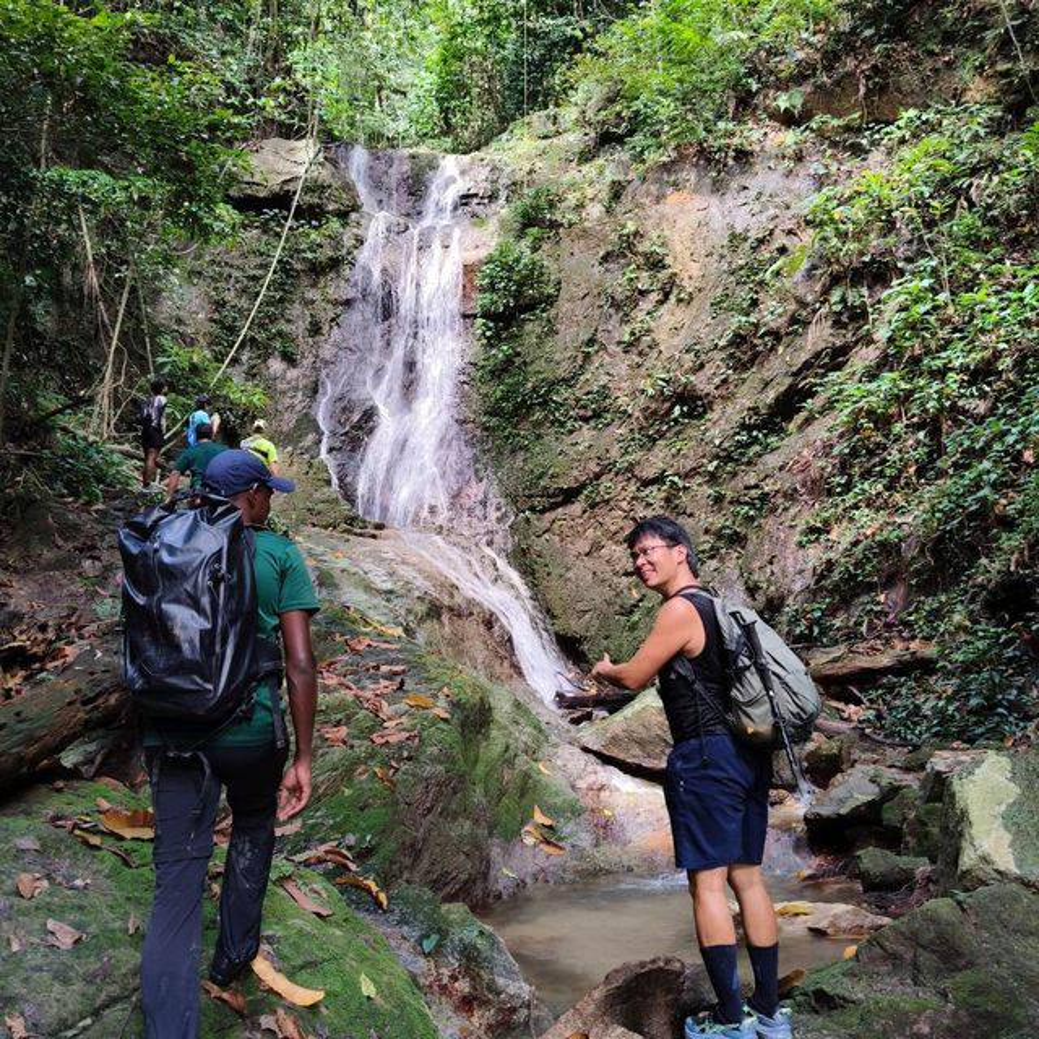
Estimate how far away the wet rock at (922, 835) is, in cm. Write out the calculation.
Opposite edges: (936, 802), (930, 860)
True size ≈ 39.4 cm
Size in the image = sqrt((936 - 930)^2 + (860 - 802)^2) = 58 px
Focal length ≈ 810 px
Depth = focal length * true size / size in the image = 810 * 39.4 / 58 = 550.2 cm
